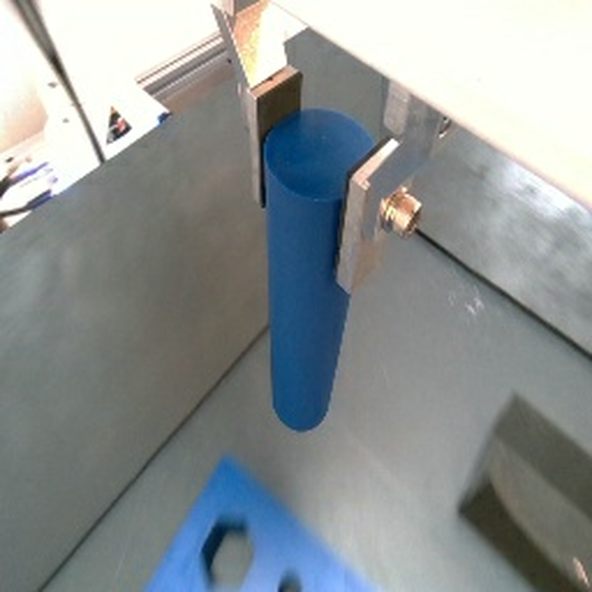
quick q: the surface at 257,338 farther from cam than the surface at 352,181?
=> yes
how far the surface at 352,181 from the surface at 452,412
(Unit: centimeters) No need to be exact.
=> 35
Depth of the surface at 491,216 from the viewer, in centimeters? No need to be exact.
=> 47
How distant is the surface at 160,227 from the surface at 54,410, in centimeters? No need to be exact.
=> 16
